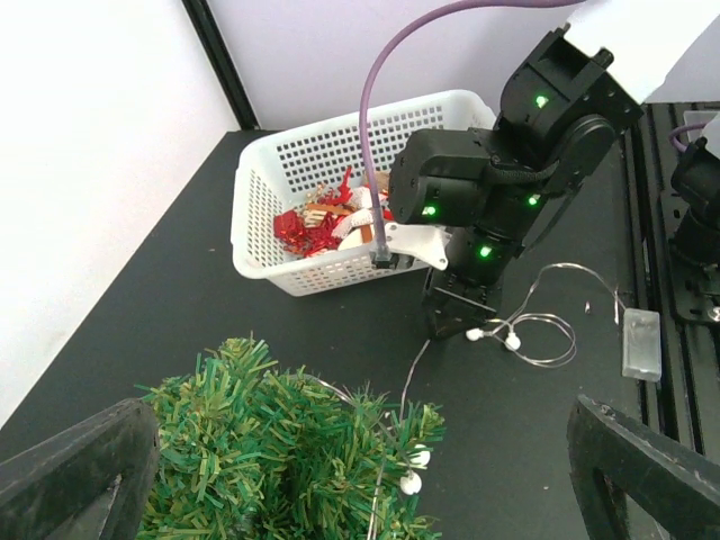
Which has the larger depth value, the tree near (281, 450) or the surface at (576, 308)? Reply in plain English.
The surface at (576, 308) is farther.
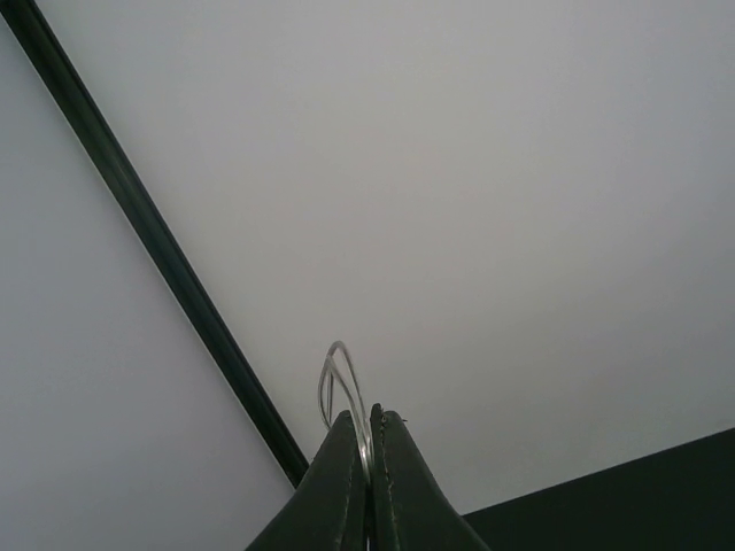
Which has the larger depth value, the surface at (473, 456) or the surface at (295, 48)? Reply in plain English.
The surface at (473, 456) is farther.
